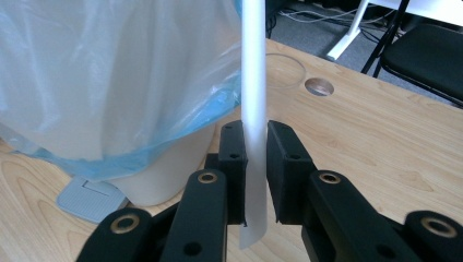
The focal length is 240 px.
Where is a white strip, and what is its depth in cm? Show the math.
Location: (253, 98)
Opposite edges: (242, 124), (266, 124)
Span in pixels = 266 - 242 = 24 px
Real span ≈ 1.0 cm
Depth = focal length · real span / span in pixels = 240 · 1.0 / 24 = 10.0 cm
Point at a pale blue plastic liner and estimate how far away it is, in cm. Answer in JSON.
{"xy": [103, 82], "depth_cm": 11.4}
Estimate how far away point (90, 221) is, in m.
0.231
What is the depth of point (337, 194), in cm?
6.4
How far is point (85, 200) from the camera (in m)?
0.242
